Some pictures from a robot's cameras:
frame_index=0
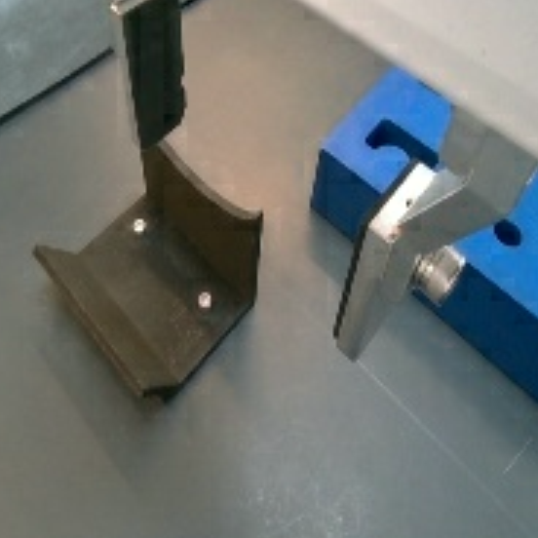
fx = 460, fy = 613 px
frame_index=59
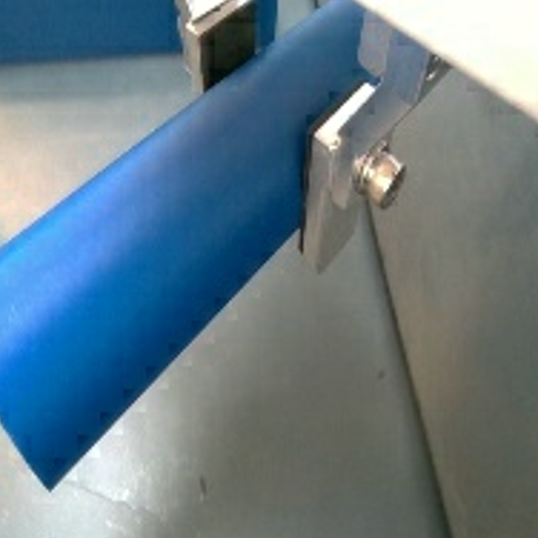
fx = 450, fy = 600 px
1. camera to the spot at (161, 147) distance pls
4.3 inches
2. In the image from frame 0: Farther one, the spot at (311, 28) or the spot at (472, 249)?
The spot at (311, 28)
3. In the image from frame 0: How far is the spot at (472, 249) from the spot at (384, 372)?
3.3 inches
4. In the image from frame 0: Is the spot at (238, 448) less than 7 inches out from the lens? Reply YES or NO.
NO
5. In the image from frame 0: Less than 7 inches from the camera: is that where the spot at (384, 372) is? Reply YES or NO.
NO
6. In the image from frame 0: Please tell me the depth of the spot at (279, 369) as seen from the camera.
12.6 inches
